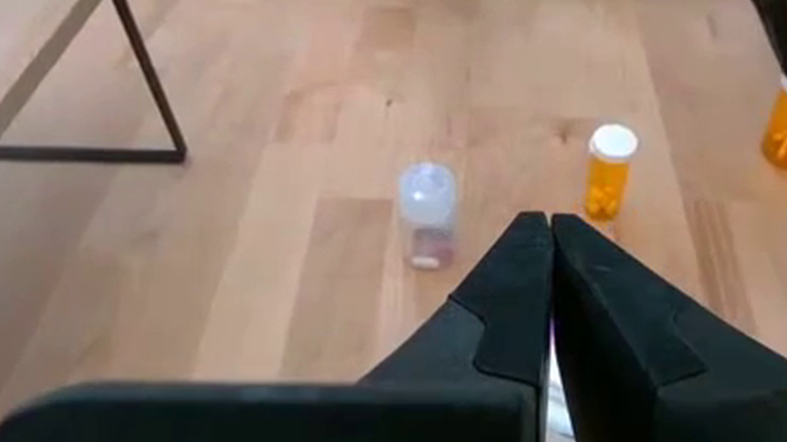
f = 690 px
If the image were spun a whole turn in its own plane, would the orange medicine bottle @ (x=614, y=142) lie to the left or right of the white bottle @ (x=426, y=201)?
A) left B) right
B) right
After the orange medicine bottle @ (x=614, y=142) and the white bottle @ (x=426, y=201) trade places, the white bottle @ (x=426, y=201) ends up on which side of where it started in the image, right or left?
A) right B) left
A) right
